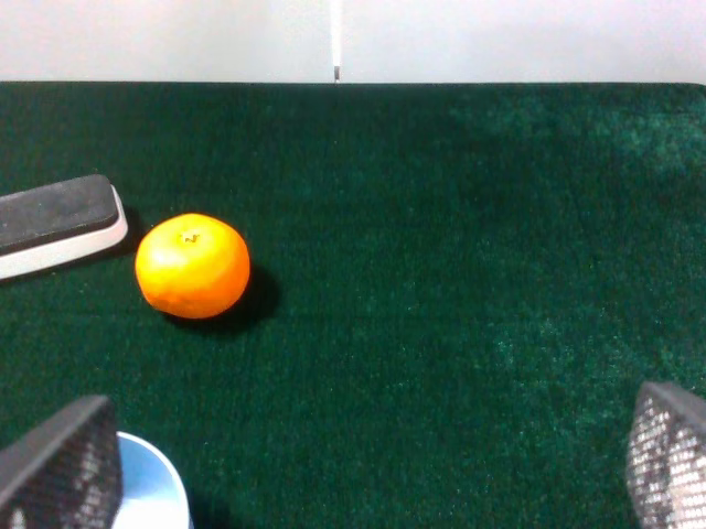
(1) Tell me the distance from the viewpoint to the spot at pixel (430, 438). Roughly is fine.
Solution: The camera is 0.41 m from the spot at pixel (430, 438).
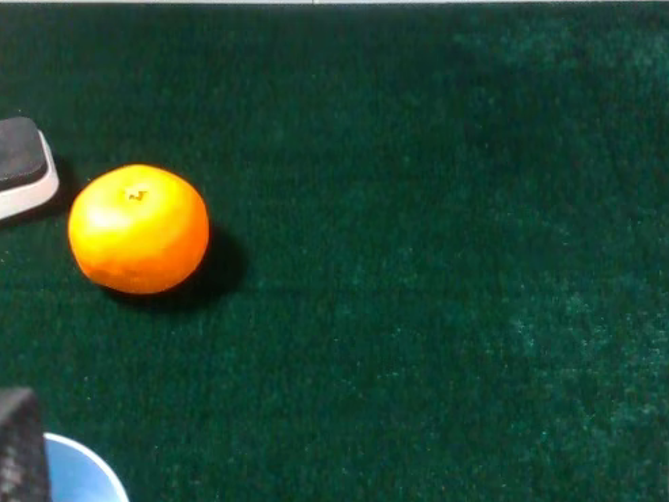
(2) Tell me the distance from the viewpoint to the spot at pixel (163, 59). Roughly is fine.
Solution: The camera is 0.62 m from the spot at pixel (163, 59).
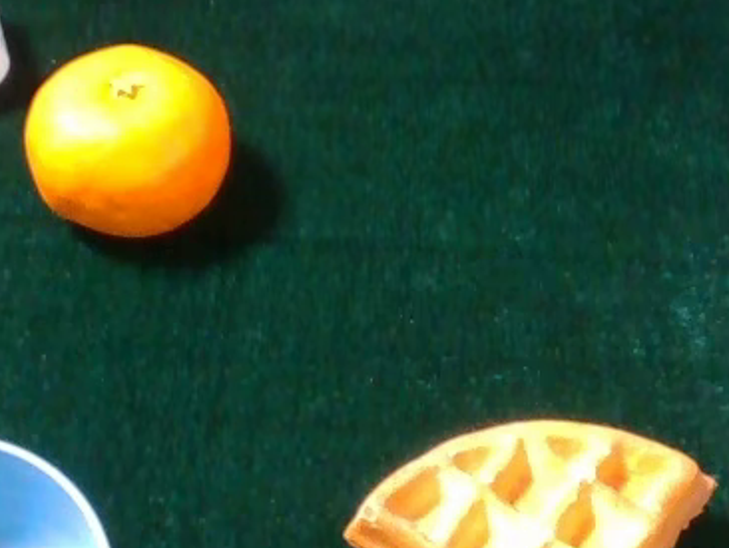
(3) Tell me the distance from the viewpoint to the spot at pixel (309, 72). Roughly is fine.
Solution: The camera is 0.52 m from the spot at pixel (309, 72).
